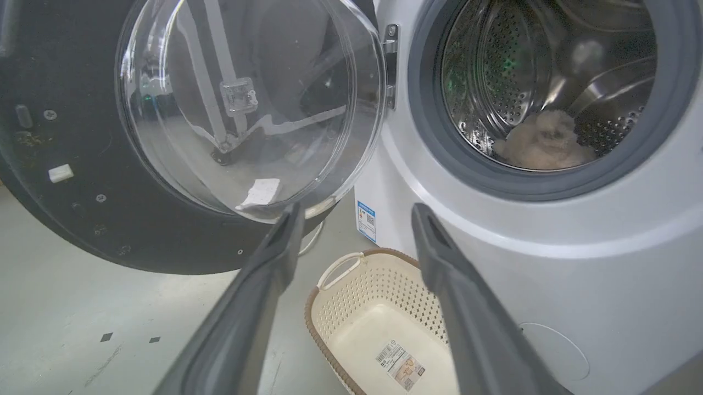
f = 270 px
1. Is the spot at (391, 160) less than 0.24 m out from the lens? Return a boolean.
False
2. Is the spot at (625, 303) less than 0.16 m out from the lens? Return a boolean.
False
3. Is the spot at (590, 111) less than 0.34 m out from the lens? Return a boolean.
False
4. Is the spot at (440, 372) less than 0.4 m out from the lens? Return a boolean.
False
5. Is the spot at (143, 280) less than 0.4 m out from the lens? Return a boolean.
False
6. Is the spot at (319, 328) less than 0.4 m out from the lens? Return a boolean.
False
